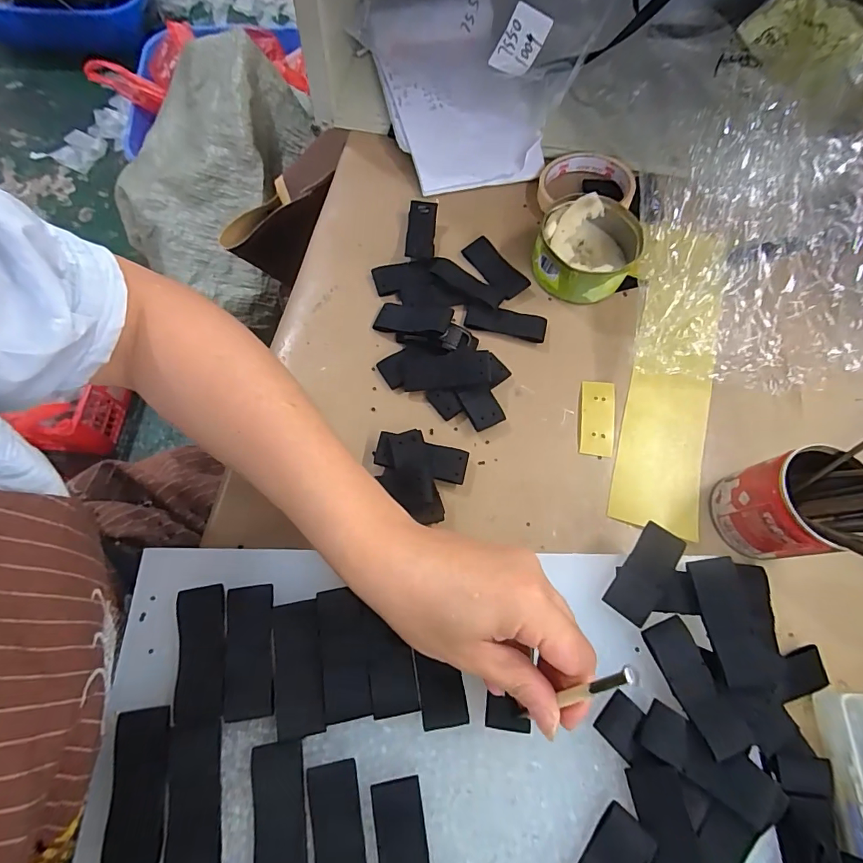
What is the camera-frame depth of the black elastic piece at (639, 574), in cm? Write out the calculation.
Edge pixels: (671, 533), (621, 615)
Actual size parallel to the image plane ~ 5.9 cm
Apparent size = sqrt((671 - 621)**2 + (615 - 533)**2) = 96 px
Focal length ~ 450 px
Distance from the camera = focal length * actual size / apparent size = 450 * 5.9 / 96 = 27.7 cm
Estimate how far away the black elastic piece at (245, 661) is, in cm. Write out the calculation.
Edge pixels: (249, 586), (248, 720)
Actual size parallel to the image plane ~ 7.4 cm
Apparent size = sqrt((249 - 248)**2 + (720 - 586)**2) = 134 px
Distance from the camera = focal length * actual size / apparent size = 450 * 7.4 / 134 = 24.9 cm
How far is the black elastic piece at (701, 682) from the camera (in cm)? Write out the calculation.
Edge pixels: (657, 624), (739, 754)
Actual size parallel to the image plane ~ 8.5 cm
Apparent size = sqrt((739 - 657)**2 + (754 - 624)**2) = 154 px
Distance from the camera = focal length * actual size / apparent size = 450 * 8.5 / 154 = 24.8 cm
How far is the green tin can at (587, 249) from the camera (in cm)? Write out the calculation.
Edge pixels: (533, 249), (643, 249)
Actual size parallel to the image plane ~ 9.4 cm
Apparent size = 643 - 533 = 110 px
Distance from the camera = focal length * actual size / apparent size = 450 * 9.4 / 110 = 38.5 cm
